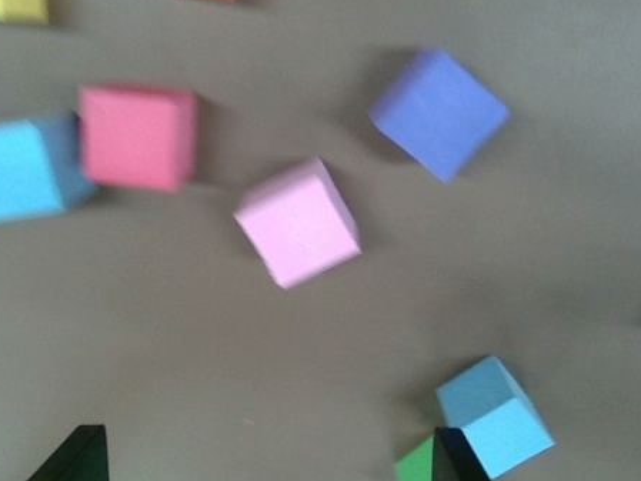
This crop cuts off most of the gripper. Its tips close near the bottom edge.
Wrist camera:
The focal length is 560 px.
- alignment offset from the gripper's centerline to the pale pink block located at (294, 217): 0.3 centimetres to the right; 6.4 centimetres up
- fingertip-to-light blue block located at (486, 403) lateral offset: 15.6 centimetres to the right
- gripper advance needed to reach the light blue block located at (486, 403): 27.3 centimetres
